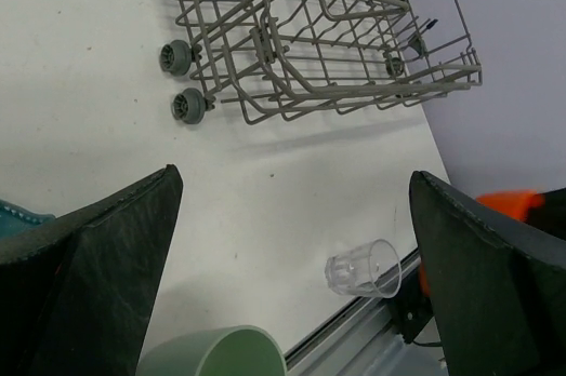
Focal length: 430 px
Input: The pale green cup within 100 mm of the fingers' ends? (Y/N)
Output: N
